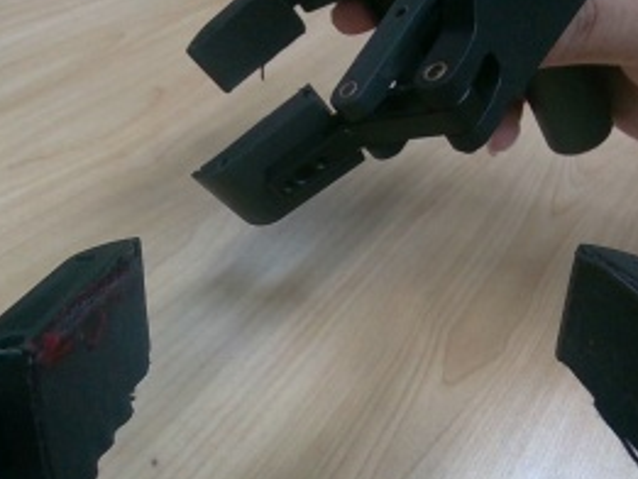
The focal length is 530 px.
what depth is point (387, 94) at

approximately 126 mm

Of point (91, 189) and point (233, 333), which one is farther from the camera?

point (91, 189)

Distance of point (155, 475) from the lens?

approximately 176 mm

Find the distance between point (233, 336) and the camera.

approximately 215 mm

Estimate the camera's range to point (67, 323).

approximately 70 mm

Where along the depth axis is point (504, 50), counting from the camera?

approximately 121 mm

